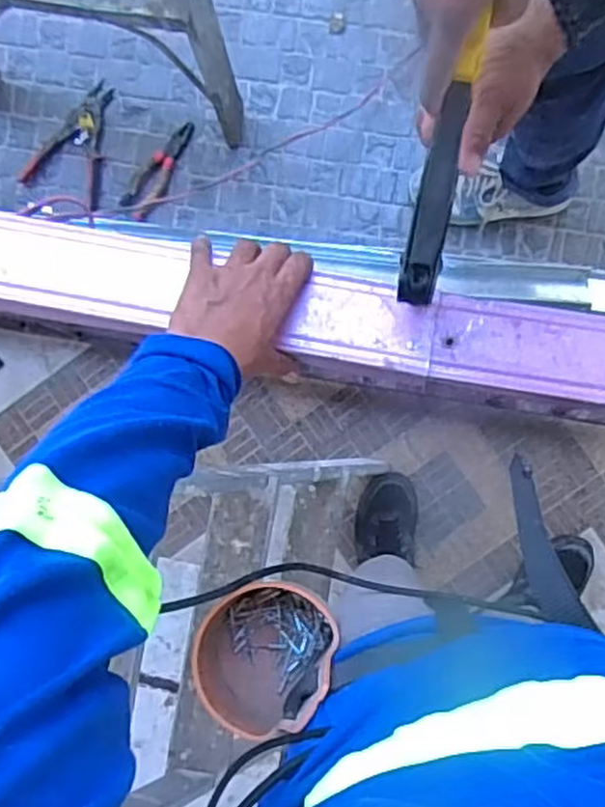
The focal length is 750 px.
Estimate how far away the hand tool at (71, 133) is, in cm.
138.6
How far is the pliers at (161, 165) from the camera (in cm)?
138.5
